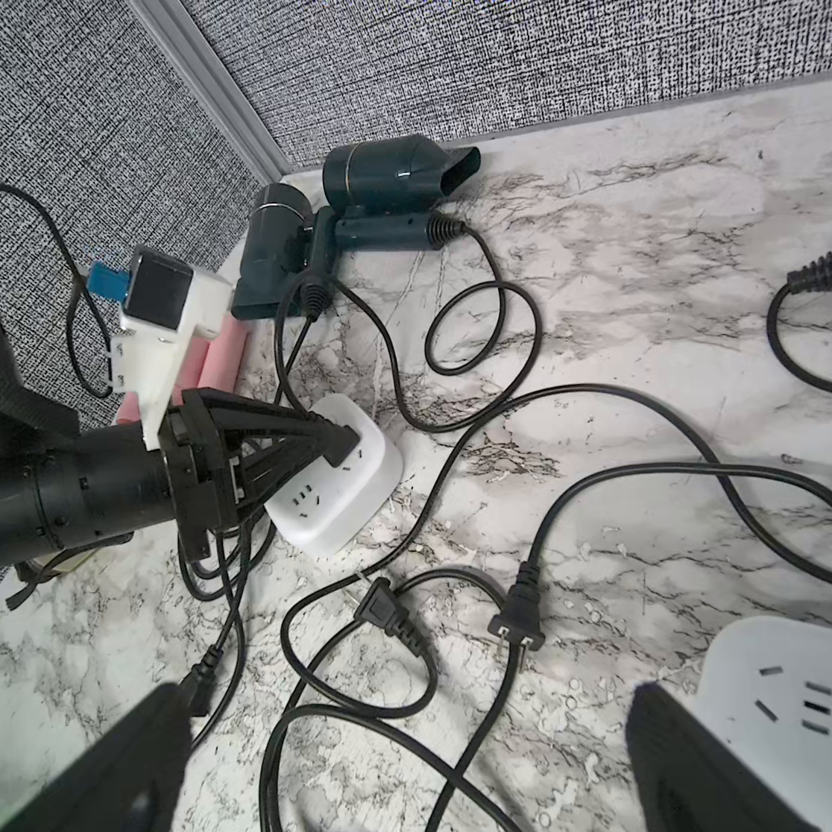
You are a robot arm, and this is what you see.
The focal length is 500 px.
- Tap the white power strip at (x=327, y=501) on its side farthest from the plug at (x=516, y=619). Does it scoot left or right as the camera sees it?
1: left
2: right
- 2
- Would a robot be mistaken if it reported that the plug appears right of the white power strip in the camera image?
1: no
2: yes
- 1
